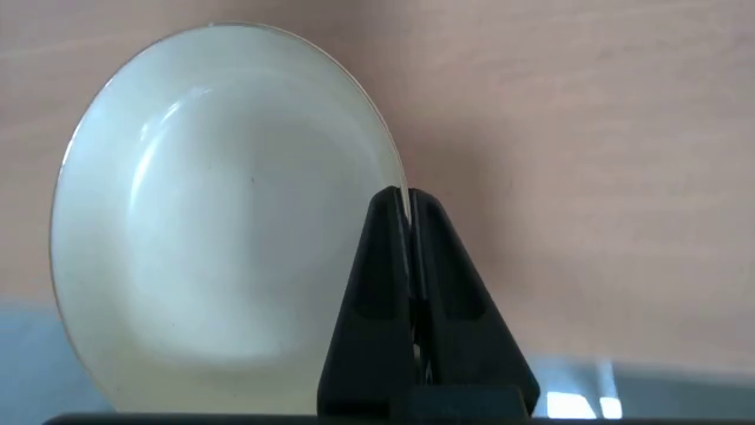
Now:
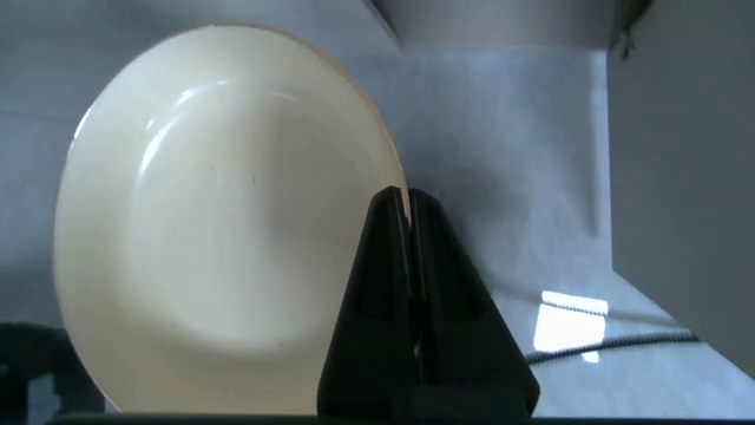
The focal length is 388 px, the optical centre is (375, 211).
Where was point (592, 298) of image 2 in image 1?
out of view
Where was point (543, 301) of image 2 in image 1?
out of view
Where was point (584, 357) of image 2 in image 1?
out of view
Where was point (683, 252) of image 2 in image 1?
out of view
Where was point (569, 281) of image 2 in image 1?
out of view
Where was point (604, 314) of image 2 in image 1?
out of view
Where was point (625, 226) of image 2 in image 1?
out of view
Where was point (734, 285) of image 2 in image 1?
out of view
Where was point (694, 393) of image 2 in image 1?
out of view
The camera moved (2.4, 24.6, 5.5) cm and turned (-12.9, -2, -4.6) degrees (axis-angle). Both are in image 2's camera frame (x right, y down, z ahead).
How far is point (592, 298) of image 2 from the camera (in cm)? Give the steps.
Same point in image 1: out of view, so can't triangulate
Depth by eye ~ 84.8 cm
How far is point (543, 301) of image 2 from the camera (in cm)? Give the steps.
Same point in image 1: out of view, so can't triangulate
Depth by eye ~ 88.0 cm
